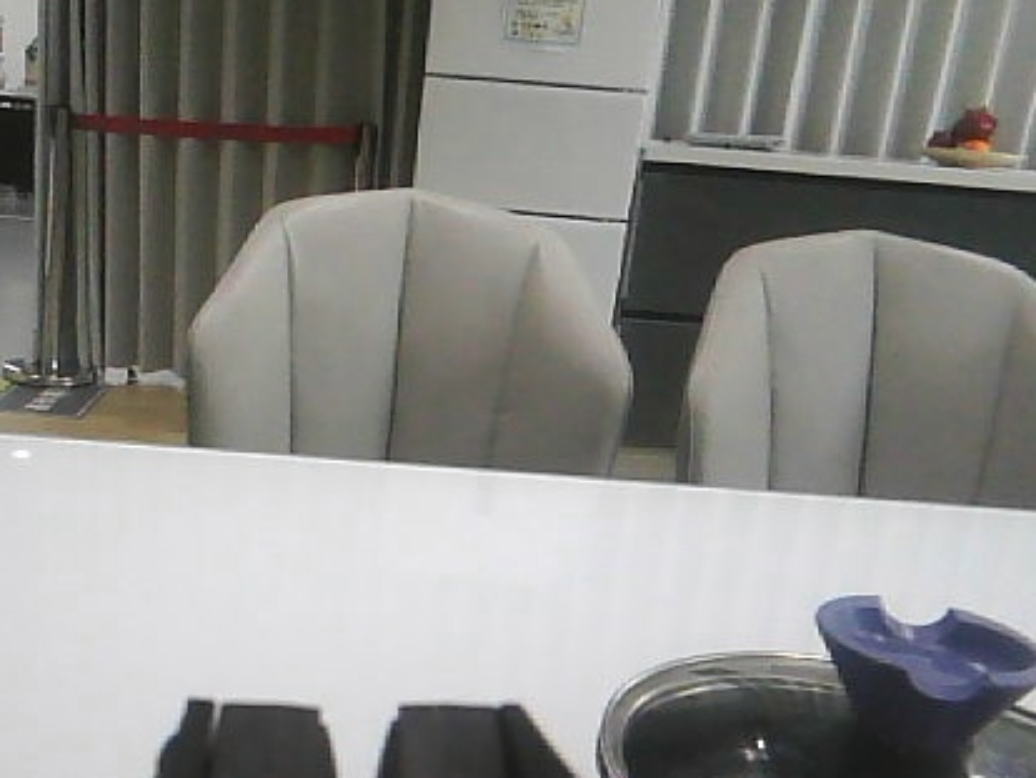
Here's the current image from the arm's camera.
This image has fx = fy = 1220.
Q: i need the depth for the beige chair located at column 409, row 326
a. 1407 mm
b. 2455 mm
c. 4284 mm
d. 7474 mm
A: a.
